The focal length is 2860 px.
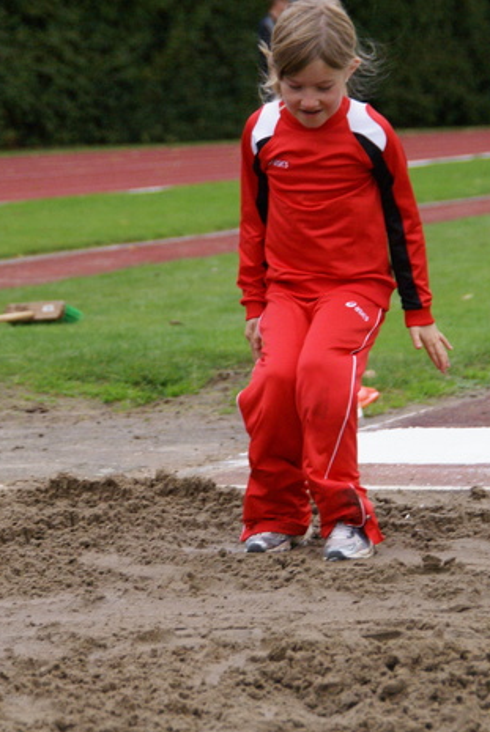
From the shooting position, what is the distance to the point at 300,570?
28.2 feet

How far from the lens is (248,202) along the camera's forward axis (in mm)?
9602

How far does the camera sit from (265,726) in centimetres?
616

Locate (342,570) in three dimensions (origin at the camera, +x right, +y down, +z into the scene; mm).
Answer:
(291, 609, 8514)

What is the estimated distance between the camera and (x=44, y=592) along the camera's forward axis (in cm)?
832

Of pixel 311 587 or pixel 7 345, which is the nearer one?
pixel 311 587

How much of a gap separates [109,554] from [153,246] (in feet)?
58.0

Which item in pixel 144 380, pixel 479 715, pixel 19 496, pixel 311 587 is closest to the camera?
pixel 479 715

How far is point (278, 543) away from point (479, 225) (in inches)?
733

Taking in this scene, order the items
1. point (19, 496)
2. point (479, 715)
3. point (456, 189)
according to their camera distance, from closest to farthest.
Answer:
point (479, 715)
point (19, 496)
point (456, 189)

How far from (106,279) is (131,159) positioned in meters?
31.9

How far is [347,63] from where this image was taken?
8.94 meters

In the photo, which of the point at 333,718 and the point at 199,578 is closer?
the point at 333,718

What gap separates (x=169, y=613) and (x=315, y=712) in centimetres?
153

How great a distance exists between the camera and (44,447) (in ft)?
40.5

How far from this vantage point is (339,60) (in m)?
8.87

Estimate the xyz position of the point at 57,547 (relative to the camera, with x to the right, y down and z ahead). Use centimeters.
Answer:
(-60, 58, 918)

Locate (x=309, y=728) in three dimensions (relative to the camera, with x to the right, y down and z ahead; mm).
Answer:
(138, 775, 6121)

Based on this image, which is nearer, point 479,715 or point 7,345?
point 479,715

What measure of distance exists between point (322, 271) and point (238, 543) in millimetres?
930

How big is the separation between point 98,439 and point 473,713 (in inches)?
258

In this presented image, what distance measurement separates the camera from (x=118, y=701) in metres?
6.51

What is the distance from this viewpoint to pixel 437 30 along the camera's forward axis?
71529 mm
